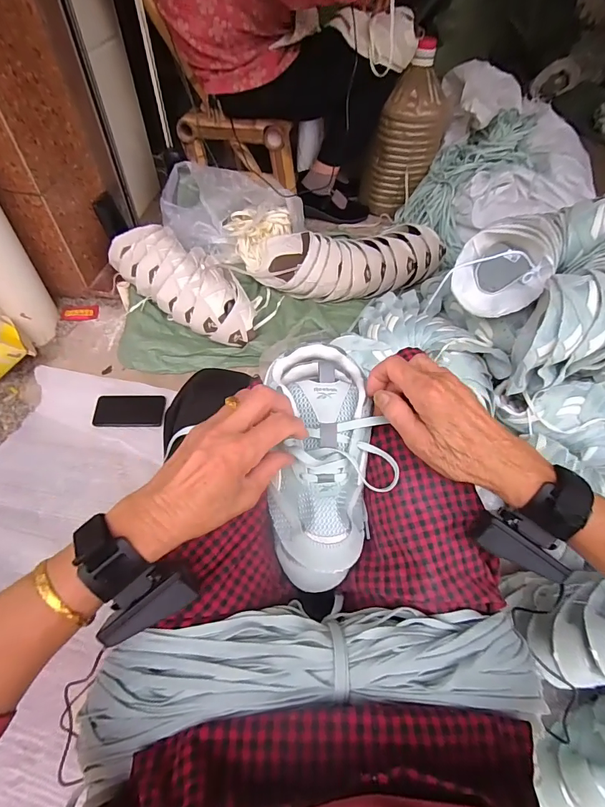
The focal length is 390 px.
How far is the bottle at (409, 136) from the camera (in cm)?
114.7
